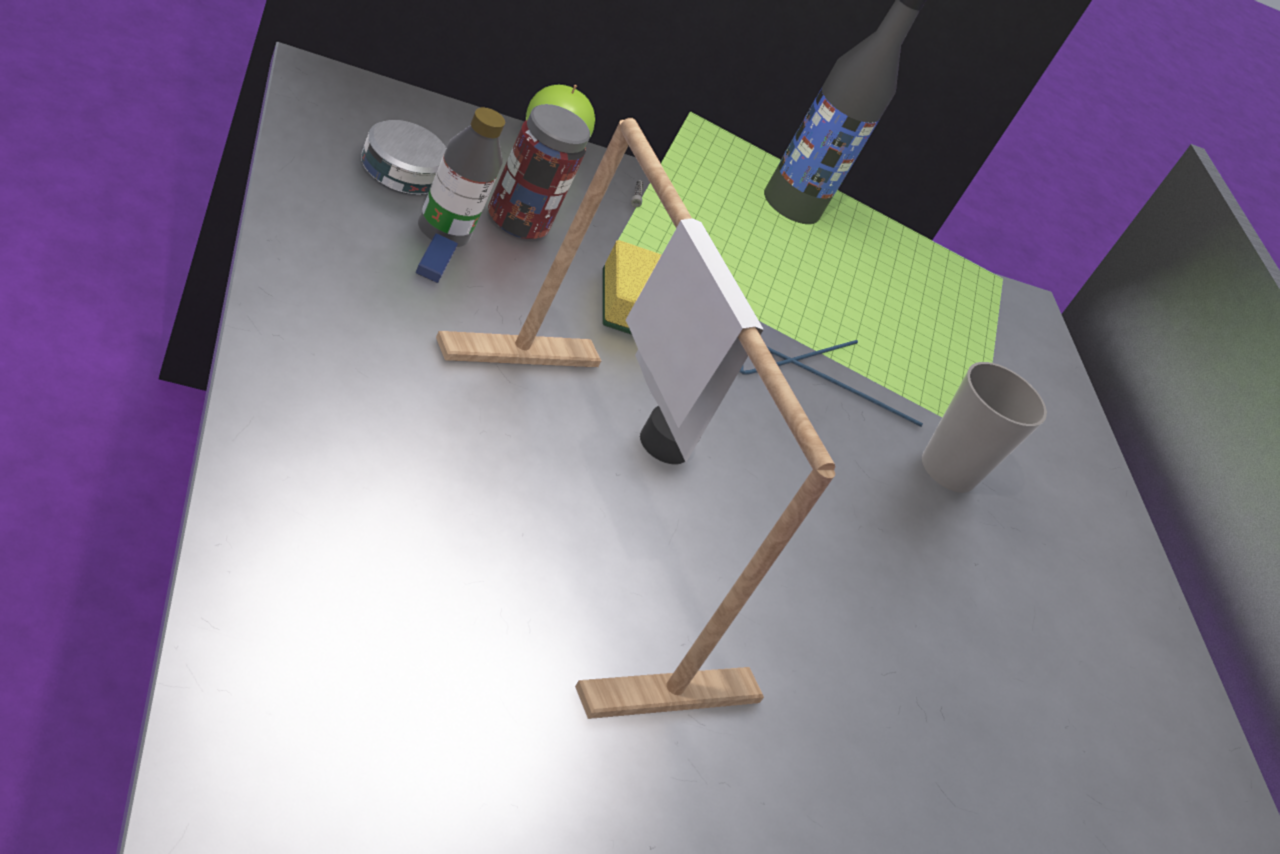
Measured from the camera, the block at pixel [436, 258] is 147 centimetres away.
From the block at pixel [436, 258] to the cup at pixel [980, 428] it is 55 centimetres.
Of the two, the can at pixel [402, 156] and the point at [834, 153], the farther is the point at [834, 153].
